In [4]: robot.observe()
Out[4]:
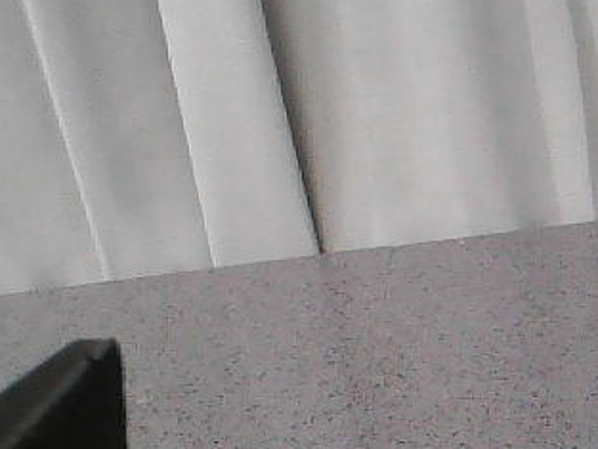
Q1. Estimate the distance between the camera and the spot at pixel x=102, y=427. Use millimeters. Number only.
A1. 115

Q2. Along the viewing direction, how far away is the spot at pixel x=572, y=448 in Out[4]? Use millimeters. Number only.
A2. 501

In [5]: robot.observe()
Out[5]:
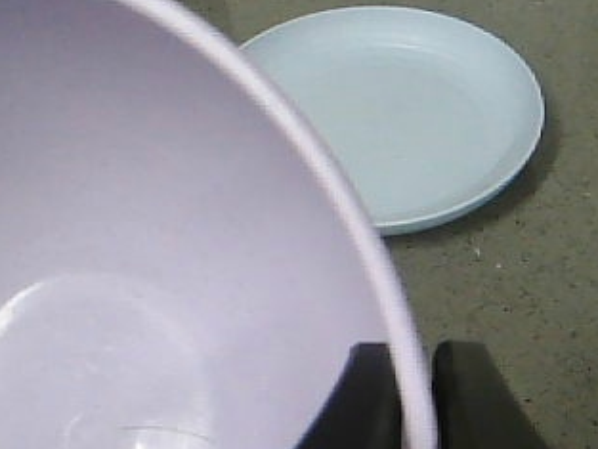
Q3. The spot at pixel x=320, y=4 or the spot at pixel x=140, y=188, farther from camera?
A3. spot at pixel x=320, y=4

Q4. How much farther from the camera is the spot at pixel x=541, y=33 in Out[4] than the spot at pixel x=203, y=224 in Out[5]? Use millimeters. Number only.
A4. 570

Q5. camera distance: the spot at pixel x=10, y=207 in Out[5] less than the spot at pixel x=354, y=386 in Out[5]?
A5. No.

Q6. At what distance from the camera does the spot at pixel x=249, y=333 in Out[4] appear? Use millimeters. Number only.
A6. 704

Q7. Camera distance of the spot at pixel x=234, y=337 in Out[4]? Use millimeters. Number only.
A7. 706

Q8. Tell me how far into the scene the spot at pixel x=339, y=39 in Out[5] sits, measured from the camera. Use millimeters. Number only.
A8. 674

